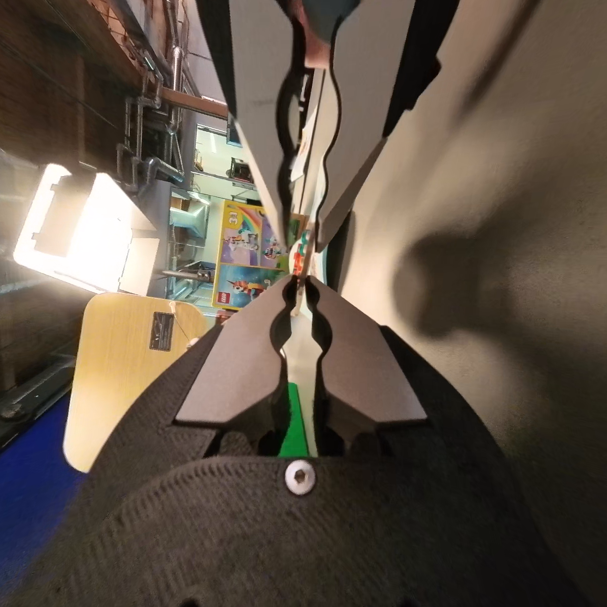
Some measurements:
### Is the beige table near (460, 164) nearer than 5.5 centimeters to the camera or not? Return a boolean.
false

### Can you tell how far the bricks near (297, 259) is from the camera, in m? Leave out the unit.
0.153

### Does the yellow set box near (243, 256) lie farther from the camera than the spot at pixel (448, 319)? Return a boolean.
true

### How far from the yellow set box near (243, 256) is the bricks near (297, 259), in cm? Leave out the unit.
32.3

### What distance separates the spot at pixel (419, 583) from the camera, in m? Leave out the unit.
0.038

